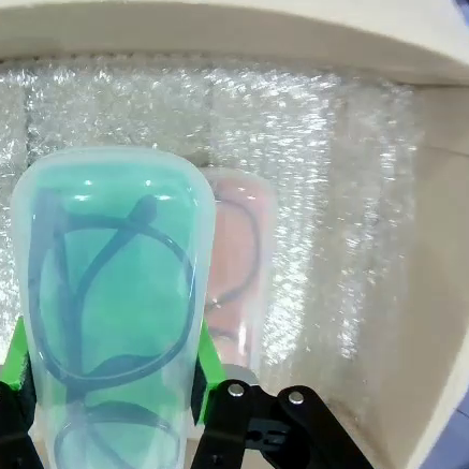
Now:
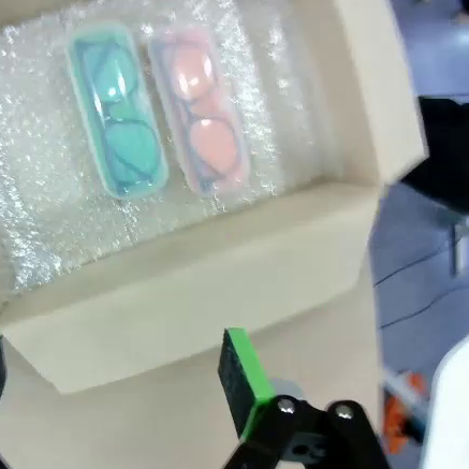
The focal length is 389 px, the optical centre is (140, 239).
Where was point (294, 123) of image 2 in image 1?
[335, 344]
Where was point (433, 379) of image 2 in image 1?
hidden
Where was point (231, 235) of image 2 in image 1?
out of view
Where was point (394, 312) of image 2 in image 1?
hidden
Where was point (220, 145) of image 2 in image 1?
hidden
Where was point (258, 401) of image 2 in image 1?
on the gripper
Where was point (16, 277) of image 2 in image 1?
out of view
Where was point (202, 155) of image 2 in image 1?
hidden
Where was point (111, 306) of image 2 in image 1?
out of view
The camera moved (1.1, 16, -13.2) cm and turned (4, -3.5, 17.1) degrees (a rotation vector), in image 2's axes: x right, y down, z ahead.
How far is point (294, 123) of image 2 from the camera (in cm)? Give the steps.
In image 1: (335, 344)
Lens distortion: too large to triangulate
Depth: about 35.8 cm
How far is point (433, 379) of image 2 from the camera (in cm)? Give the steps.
In image 1: hidden, so can't triangulate
Depth: about 167.7 cm
